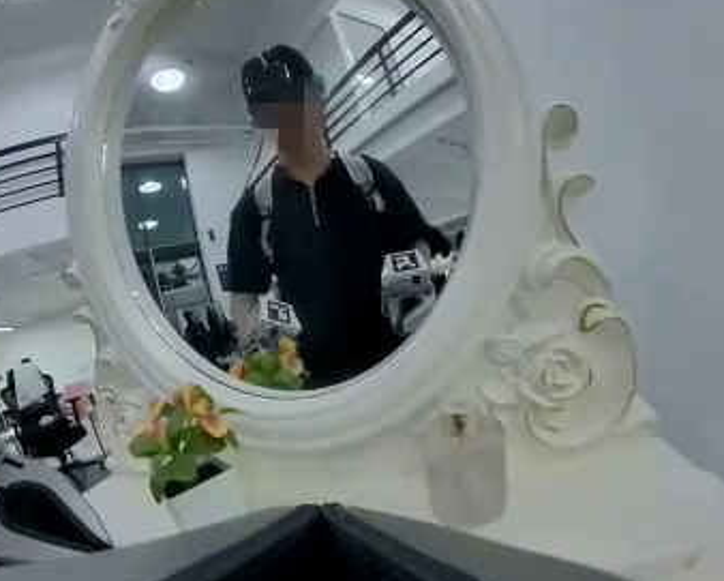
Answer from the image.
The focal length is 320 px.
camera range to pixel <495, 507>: 0.216m.
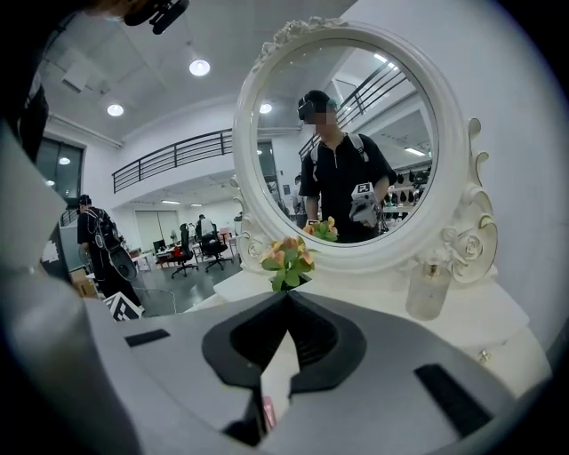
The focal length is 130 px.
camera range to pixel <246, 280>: 0.405m.
